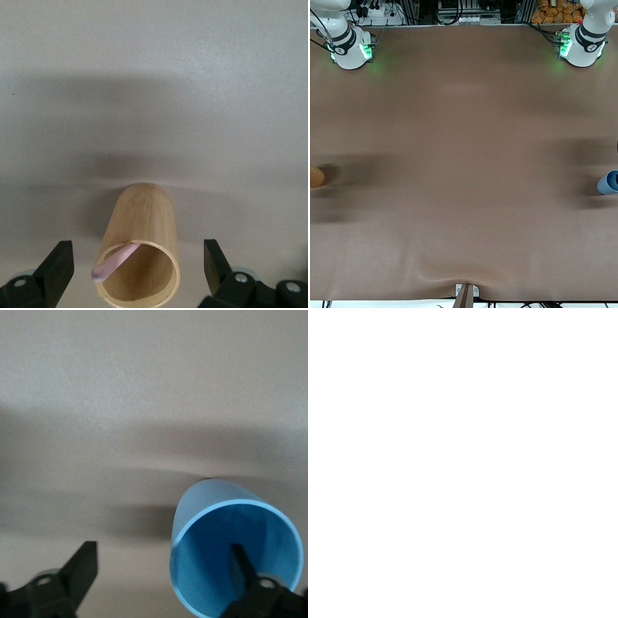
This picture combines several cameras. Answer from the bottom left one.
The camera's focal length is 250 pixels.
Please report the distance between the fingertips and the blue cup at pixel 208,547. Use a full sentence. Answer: The separation between the fingertips and the blue cup at pixel 208,547 measures 75 mm.
